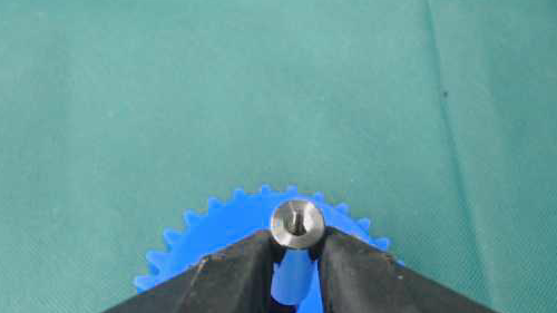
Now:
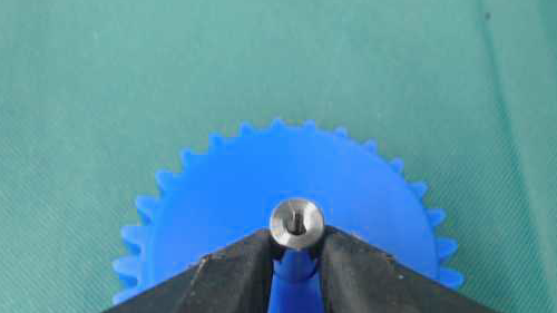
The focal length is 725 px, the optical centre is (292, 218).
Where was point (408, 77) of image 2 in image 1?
[377, 148]
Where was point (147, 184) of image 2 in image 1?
[154, 240]
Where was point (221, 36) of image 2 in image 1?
[217, 112]
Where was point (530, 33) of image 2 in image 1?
[482, 110]
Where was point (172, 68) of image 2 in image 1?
[175, 140]
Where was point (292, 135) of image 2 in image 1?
[277, 202]
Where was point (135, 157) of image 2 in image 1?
[144, 217]
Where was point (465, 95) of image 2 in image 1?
[425, 163]
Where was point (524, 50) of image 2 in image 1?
[476, 124]
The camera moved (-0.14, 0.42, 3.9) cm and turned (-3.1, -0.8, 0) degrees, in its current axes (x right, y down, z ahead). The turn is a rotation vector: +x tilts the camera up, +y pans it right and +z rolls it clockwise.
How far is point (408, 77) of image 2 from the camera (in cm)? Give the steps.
Match in image 1: (377, 148)
Lens distortion: small
Without the rotation = (377, 148) rotated by (3.1, 0.8, 0) degrees = (388, 108)
Shift in y = 108 - 77 = 31 px
Pixels from centre = 108 - 218 = -110 px
Depth = (focal length * move down - pixels from centre * move ahead) / shift = (725 * 0.42 - (-110) * 3.9) / 31 = (304.5 - (-429)) / 31 = 733.5 / 31 = 23.7 cm
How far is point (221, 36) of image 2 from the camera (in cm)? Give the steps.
Match in image 1: (217, 112)
Lens distortion: small
Without the rotation = (217, 112) rotated by (3.1, 0.8, 0) degrees = (227, 72)
Shift in y = 72 - 36 = 36 px
Pixels from centre = 72 - 218 = -146 px
Depth = (focal length * move down - pixels from centre * move ahead) / shift = (725 * 0.42 - (-146) * 3.9) / 36 = (304.5 - (-569.4)) / 36 = 873.9 / 36 = 24.3 cm
